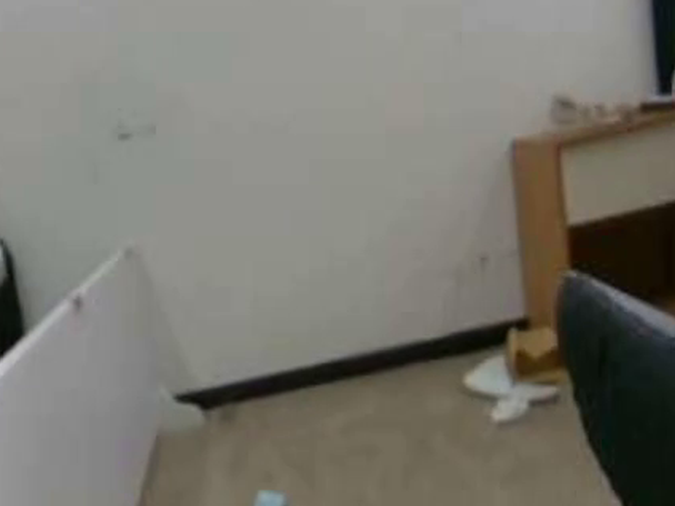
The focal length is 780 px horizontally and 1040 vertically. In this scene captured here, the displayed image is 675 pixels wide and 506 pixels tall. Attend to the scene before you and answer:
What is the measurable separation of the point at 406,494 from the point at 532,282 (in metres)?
0.834

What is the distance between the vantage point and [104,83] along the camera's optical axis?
2.176 m

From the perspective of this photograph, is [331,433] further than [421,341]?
No

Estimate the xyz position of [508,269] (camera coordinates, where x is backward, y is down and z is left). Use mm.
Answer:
(-2347, 38, -473)

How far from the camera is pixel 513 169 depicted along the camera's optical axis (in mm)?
2313

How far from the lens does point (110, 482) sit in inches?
57.33

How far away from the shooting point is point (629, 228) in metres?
2.173

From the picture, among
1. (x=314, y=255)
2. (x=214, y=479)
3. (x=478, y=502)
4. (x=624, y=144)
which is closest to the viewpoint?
(x=478, y=502)

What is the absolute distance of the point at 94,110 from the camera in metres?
2.178

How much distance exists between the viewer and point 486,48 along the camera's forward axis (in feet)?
7.499

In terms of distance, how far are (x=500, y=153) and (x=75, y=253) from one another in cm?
123.6

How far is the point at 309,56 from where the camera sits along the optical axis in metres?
2.233

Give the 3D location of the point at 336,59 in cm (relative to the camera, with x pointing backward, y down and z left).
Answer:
(-224.2, -40.7, 1.1)

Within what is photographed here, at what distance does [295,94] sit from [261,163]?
17.2cm

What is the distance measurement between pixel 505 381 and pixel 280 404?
60.5 centimetres

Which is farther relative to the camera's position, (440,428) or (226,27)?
(226,27)

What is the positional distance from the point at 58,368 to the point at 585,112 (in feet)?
4.795

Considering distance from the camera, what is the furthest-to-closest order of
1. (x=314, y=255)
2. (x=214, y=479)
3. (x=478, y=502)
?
(x=314, y=255), (x=214, y=479), (x=478, y=502)

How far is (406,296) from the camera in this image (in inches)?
91.41

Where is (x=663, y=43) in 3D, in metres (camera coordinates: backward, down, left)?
(-2.317, -0.422, -0.862)

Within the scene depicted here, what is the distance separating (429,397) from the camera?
2064mm

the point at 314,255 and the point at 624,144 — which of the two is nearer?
the point at 624,144

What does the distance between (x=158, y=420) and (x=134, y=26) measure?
84.6cm
